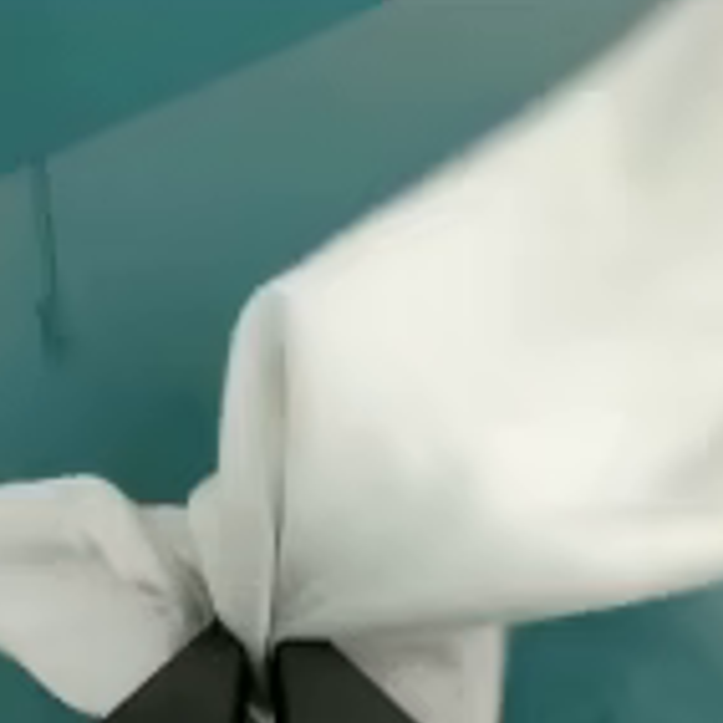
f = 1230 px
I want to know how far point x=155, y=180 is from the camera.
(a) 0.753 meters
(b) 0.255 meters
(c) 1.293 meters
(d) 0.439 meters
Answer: a
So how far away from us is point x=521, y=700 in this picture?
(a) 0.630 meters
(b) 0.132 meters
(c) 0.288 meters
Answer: a
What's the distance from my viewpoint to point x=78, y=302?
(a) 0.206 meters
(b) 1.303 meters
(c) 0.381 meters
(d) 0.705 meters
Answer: d
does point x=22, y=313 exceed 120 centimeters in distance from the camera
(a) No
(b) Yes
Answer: a
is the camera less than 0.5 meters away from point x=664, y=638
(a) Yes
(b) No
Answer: b
